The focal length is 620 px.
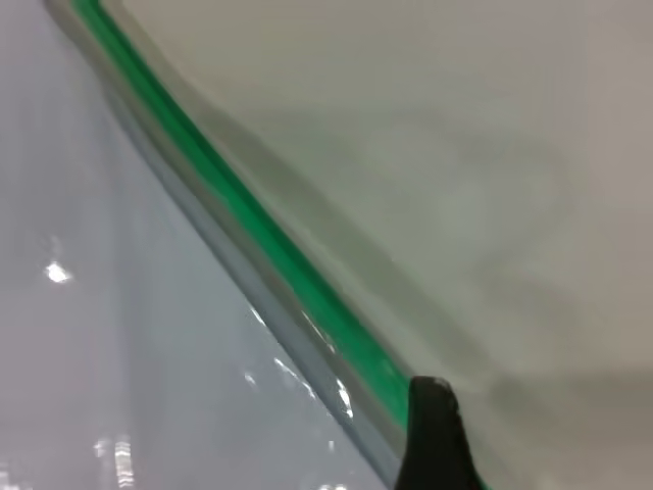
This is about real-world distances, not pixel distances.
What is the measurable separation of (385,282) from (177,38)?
0.126 m

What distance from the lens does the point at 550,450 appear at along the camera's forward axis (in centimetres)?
18.2

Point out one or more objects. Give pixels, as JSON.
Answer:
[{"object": "green strip", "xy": [256, 235]}]

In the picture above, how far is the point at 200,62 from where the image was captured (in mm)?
238

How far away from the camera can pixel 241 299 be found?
214 millimetres

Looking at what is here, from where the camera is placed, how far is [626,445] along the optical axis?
180mm

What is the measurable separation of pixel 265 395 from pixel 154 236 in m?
0.071

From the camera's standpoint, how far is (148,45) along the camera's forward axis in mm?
244

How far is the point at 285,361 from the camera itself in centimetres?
20.5

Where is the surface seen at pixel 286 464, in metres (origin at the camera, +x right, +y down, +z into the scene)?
(-0.011, 0.068, 0.198)

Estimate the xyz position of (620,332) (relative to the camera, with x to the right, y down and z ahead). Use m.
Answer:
(0.089, 0.024, 0.187)

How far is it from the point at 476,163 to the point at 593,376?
7.5cm

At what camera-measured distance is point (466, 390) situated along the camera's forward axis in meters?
0.191

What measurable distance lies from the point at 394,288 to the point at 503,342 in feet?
0.123

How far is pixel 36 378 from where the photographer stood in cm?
22.4
